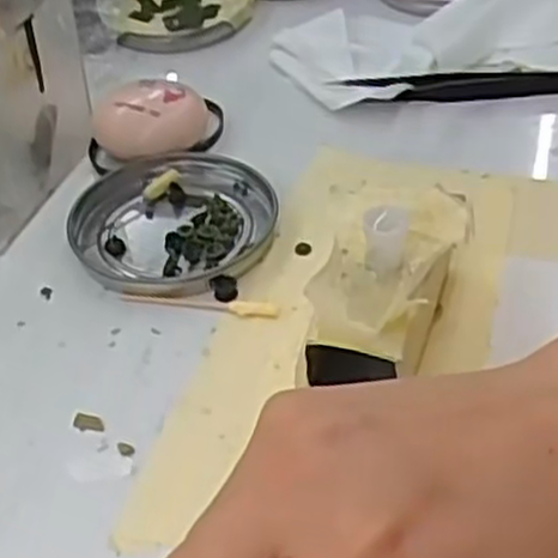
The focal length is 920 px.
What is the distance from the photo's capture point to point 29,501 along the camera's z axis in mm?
270

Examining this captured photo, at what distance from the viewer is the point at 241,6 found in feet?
1.60

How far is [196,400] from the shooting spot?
29.6 cm

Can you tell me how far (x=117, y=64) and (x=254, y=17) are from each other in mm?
79

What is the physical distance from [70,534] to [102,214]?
15.2 cm

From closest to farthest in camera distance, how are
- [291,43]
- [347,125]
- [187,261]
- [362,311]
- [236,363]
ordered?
[362,311]
[236,363]
[187,261]
[347,125]
[291,43]

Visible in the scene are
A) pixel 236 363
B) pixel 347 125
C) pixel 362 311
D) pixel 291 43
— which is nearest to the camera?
pixel 362 311

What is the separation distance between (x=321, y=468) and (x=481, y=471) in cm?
2.8

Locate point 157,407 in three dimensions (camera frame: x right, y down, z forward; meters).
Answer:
(-0.039, 0.042, 0.295)

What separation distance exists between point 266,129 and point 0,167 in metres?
0.12

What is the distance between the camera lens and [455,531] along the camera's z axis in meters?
0.14

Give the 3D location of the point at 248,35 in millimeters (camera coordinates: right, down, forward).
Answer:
(-16, -124, 474)

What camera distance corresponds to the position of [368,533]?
14.1 centimetres

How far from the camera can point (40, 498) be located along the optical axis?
27.1cm

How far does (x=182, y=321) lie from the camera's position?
0.32 meters

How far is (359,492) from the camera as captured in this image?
147 millimetres

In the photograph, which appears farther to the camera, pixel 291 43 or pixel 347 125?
pixel 291 43

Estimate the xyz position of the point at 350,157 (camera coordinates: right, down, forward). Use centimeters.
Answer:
(3.0, -5.2, 39.4)

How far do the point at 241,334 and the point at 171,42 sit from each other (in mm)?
208

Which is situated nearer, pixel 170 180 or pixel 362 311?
pixel 362 311

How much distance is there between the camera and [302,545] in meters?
0.14

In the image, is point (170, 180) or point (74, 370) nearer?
point (74, 370)

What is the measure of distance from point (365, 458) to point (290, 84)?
0.31m
